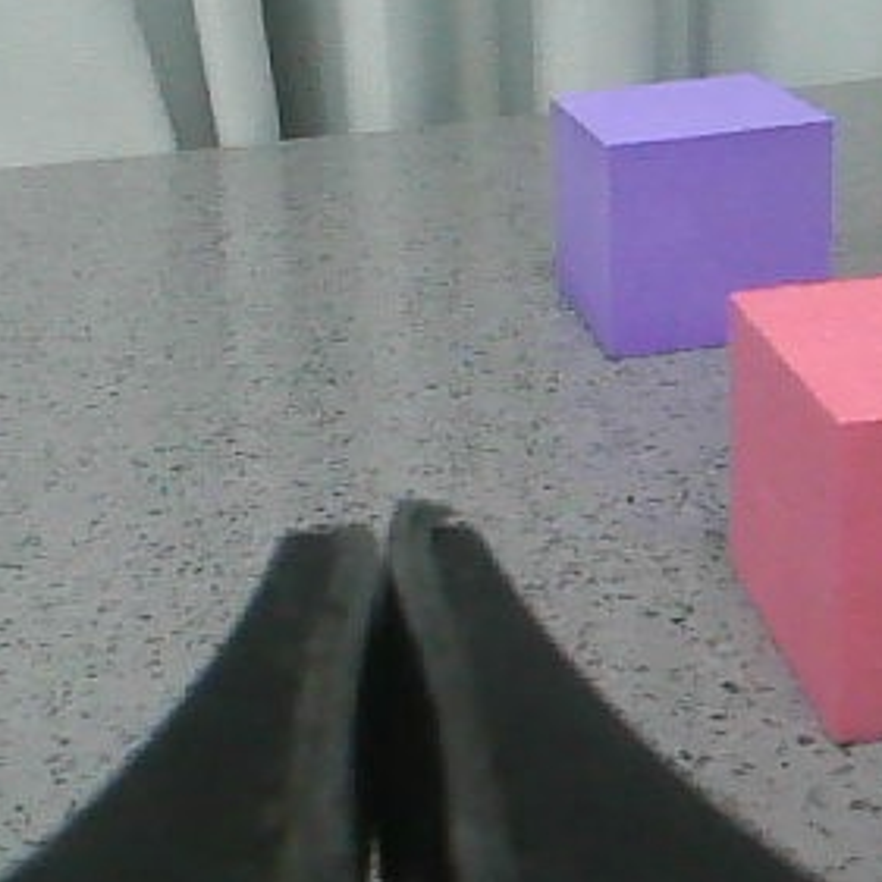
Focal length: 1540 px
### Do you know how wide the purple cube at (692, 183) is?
7.7 cm

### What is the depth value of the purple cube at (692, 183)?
39.6 cm

